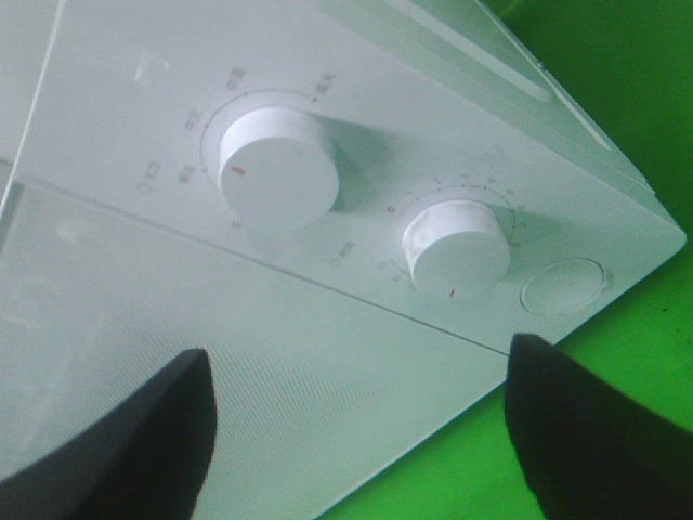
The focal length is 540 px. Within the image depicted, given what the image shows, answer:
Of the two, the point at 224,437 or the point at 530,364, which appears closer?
the point at 530,364

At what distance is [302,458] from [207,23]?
244mm

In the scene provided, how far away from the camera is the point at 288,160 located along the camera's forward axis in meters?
0.158

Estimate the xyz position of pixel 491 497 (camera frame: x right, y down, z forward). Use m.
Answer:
(0.070, 0.126, 0.267)

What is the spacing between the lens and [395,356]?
25.1 cm

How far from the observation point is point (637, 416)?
0.289ft

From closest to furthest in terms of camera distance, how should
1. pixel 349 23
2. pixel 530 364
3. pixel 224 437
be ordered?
pixel 530 364 < pixel 349 23 < pixel 224 437

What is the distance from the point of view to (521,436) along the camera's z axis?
10.4 centimetres

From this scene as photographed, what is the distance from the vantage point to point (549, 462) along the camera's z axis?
93 millimetres

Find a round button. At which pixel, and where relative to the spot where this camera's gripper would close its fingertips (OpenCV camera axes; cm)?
[562,285], offset (8.8, -1.3, 10.2)

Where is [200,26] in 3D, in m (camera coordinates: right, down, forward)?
(-0.040, -0.058, 0.148)

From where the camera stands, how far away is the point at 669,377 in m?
0.223

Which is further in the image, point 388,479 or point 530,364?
point 388,479

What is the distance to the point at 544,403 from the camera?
97 millimetres

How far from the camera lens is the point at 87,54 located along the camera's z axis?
151 millimetres

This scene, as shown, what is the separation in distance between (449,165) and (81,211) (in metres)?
0.126

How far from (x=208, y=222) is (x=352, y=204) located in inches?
2.04

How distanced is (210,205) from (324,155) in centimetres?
5.2
